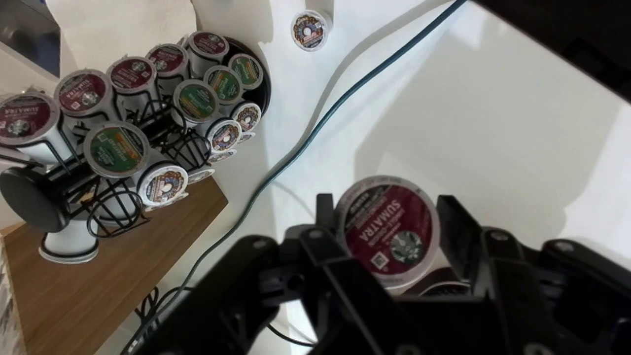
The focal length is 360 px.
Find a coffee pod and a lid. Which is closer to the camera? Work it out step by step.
Coffee pod: at (31, 115), depth ≈ 27.4 cm
Lid: at (388, 230), depth ≈ 14.5 cm
Comparison: 14.5 < 27.4
Answer: lid
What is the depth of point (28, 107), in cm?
27.6
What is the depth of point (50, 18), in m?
0.70
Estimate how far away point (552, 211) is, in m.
0.51
